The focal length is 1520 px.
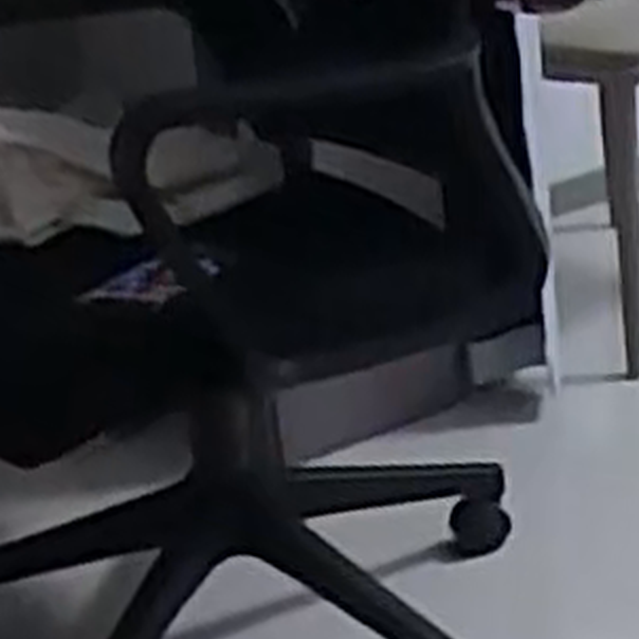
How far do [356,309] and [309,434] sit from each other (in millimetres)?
734

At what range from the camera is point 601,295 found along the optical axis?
209.7 centimetres

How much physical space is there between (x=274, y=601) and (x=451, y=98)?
55.3 cm

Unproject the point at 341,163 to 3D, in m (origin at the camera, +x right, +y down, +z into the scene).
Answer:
(0.021, -0.145, 1.417)

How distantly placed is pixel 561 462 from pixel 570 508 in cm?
6.8

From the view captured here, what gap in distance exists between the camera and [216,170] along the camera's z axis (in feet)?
4.49

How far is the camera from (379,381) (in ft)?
6.07

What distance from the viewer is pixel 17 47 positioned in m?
1.57

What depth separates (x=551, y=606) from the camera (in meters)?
2.14

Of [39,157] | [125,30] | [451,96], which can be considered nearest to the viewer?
[451,96]

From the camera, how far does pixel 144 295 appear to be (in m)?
1.15

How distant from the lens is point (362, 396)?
186.1 cm

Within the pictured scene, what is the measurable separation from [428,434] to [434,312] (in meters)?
0.67

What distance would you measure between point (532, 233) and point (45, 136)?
0.42 metres

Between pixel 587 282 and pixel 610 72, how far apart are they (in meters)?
0.47

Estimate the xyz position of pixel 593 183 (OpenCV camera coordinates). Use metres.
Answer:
(0.422, -0.211, 2.310)

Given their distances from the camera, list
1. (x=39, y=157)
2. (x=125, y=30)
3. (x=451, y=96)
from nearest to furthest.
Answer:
1. (x=451, y=96)
2. (x=39, y=157)
3. (x=125, y=30)

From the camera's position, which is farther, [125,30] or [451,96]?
[125,30]

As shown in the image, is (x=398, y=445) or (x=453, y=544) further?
(x=398, y=445)

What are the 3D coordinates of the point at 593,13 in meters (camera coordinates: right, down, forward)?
(0.338, -0.378, 1.847)

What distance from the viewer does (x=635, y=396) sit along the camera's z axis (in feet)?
7.01

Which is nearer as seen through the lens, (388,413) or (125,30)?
(125,30)

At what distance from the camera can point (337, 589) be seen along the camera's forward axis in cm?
135.5
